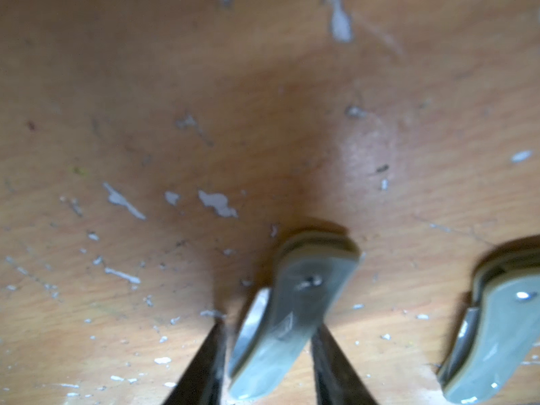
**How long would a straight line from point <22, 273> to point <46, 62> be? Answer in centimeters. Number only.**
7

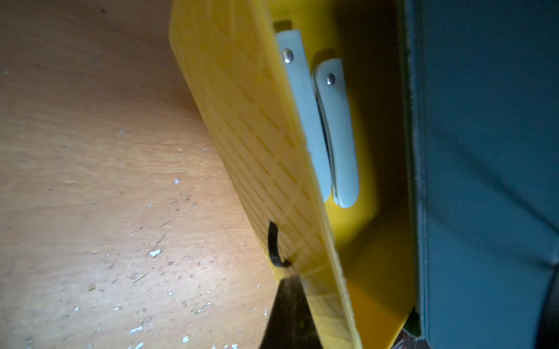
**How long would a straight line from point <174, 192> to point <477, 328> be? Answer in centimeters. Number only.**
20

